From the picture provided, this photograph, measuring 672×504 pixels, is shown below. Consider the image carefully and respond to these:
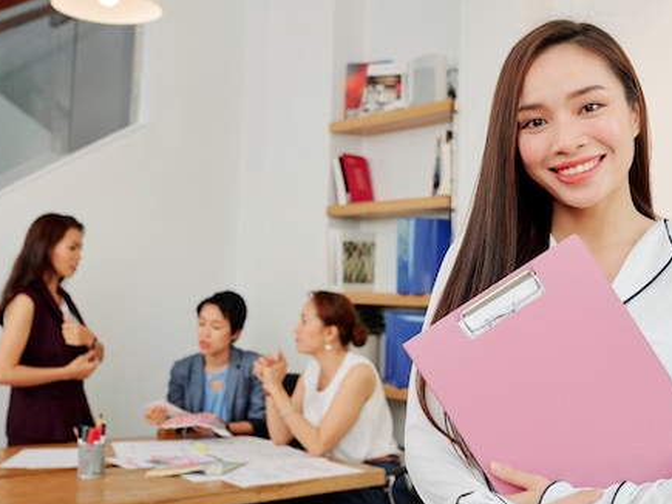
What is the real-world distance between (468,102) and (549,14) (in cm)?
51

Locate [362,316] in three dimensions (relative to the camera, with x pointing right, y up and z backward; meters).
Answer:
(0.14, -0.33, -4.34)

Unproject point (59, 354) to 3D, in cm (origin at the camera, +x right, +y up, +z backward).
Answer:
(-114, -43, -354)

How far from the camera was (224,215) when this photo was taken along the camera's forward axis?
16.7ft

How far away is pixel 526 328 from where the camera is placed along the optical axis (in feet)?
3.42

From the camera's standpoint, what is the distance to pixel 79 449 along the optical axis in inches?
102

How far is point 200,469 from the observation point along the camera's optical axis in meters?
2.68

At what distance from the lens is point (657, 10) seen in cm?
311

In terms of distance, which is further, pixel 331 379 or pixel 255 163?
pixel 255 163

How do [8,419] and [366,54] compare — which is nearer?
[8,419]

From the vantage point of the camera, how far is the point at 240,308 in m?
3.81

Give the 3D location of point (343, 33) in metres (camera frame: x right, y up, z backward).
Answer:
(0.04, 1.20, -4.65)

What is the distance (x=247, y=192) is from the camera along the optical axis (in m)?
5.10

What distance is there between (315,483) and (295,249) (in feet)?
7.32

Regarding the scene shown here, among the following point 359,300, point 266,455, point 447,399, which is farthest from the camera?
point 359,300

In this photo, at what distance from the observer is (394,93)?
4.32 m

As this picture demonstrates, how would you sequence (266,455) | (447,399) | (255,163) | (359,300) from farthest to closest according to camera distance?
(255,163) → (359,300) → (266,455) → (447,399)

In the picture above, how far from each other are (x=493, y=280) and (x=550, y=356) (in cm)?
18

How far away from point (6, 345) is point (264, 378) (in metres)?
1.02

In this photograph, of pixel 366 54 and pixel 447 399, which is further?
pixel 366 54

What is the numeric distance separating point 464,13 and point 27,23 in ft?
7.93

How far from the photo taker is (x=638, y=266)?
111 cm

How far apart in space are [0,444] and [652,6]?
3.54 metres
